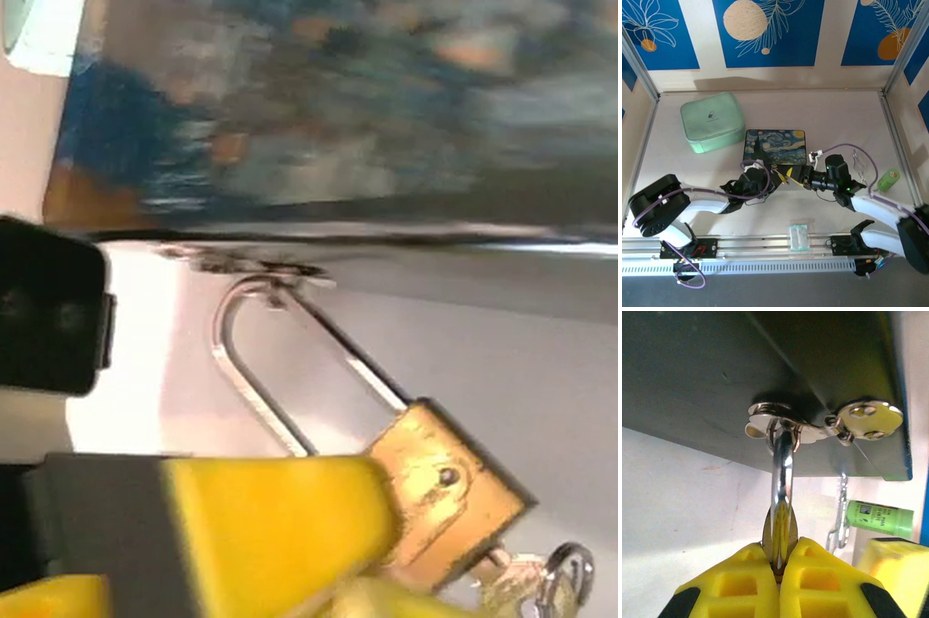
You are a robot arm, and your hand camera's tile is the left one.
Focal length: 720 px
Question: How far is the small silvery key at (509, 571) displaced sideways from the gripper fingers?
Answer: Right: 1.9in

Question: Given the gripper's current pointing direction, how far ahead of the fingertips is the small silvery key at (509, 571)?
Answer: Around 0.9in

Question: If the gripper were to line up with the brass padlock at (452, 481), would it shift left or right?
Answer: Right

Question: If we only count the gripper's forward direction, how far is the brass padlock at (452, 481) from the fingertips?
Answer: Around 1.2in

